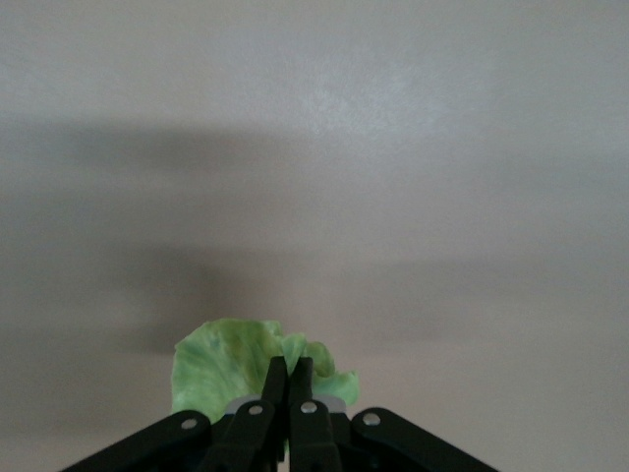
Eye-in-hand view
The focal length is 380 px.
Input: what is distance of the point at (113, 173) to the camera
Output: roughly 0.279 meters
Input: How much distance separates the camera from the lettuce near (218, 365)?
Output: roughly 0.160 meters
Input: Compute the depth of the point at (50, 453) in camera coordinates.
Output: roughly 0.336 meters
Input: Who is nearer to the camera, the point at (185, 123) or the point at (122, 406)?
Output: the point at (185, 123)
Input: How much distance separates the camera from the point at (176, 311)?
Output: roughly 0.312 meters
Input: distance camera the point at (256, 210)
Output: roughly 0.296 meters
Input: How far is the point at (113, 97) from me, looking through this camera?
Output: roughly 0.265 meters
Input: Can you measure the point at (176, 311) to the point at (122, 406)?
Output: roughly 0.105 meters
